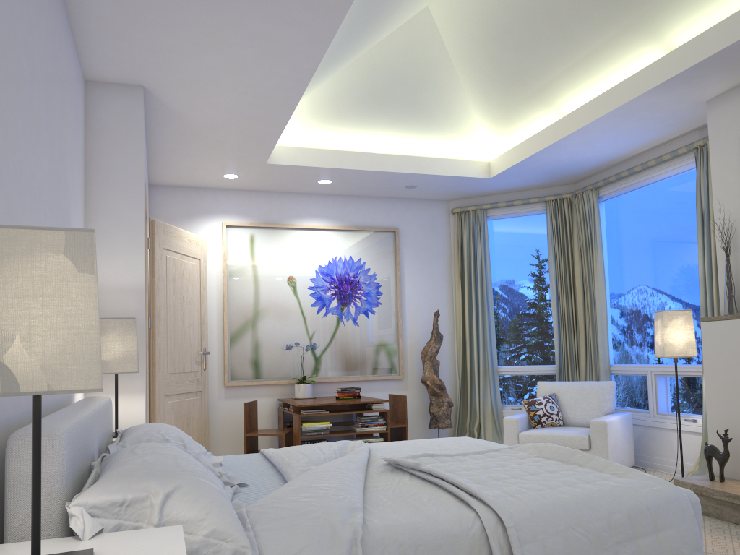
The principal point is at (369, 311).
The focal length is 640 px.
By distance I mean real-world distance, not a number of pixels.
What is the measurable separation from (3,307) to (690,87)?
13.1ft

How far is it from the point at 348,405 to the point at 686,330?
2.57m

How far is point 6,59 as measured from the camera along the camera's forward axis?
165 centimetres

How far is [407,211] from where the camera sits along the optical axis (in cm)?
632

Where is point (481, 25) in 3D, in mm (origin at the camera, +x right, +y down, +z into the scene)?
(770, -1974, 4413)

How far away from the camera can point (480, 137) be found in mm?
5602

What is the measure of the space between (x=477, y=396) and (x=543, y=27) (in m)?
3.31

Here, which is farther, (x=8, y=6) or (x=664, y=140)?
(x=664, y=140)

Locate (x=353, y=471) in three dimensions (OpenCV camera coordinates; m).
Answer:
(-0.06, 0.55, 2.21)

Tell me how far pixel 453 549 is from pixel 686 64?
315 cm

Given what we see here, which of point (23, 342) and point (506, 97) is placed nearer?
point (23, 342)

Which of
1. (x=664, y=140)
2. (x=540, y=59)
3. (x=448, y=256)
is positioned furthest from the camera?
(x=448, y=256)

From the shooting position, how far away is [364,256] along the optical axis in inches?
241

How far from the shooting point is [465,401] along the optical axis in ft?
20.6

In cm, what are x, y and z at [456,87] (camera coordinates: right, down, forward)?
(69, -180, 511)

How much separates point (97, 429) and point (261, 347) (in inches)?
141

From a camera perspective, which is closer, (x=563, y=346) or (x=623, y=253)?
(x=623, y=253)

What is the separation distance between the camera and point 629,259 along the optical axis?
17.7 ft

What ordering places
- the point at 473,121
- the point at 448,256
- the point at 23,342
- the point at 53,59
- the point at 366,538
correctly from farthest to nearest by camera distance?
the point at 448,256, the point at 473,121, the point at 53,59, the point at 366,538, the point at 23,342

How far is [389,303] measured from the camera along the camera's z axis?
6.18 m

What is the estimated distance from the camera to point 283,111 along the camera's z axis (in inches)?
158

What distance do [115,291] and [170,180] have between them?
2255 mm

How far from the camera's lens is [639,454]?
204 inches
